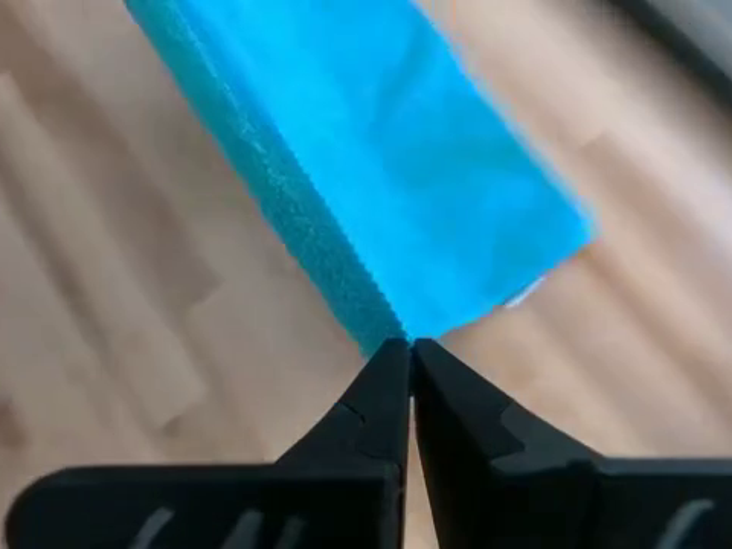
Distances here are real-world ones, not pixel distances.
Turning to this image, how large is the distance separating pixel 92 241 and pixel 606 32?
374 millimetres

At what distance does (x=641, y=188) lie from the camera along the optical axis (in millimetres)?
313

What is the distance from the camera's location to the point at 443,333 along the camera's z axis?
290mm

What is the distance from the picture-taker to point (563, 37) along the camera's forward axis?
340 millimetres

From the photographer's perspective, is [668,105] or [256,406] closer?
[256,406]

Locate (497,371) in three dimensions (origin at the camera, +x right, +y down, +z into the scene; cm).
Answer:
(7.8, 5.7, 29.0)

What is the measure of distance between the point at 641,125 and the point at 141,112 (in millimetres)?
337

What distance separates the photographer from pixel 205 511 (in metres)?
0.035

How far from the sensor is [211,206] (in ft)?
1.051

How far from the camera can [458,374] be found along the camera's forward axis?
0.085m

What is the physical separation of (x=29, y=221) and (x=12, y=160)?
48 mm

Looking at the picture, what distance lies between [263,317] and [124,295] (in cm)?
9.0

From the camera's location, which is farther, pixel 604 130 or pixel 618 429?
pixel 604 130

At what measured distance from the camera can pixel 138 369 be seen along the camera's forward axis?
11.72 inches

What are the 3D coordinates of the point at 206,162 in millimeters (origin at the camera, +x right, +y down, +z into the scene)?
(-106, -74, 328)

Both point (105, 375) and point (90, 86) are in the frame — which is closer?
point (105, 375)

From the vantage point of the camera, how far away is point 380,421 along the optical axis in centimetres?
6.8

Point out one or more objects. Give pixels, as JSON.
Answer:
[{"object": "towel", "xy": [359, 182]}]
